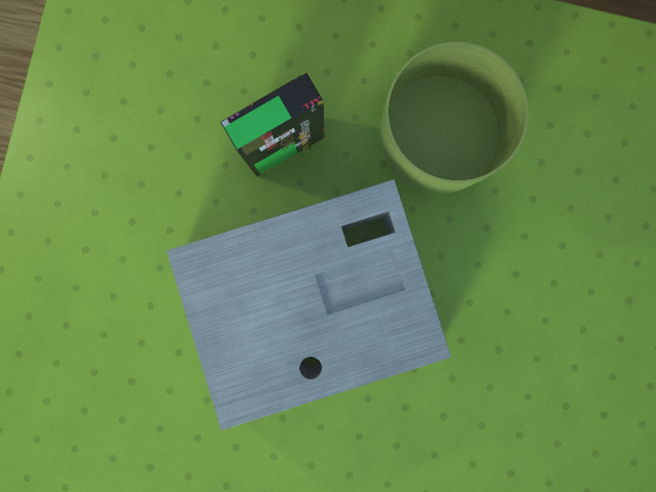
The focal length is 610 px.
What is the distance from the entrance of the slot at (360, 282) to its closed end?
0.004 m
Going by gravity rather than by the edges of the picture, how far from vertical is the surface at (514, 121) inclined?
1 deg
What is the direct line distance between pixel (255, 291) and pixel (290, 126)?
0.128 m
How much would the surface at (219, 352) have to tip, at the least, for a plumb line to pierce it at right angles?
0 deg
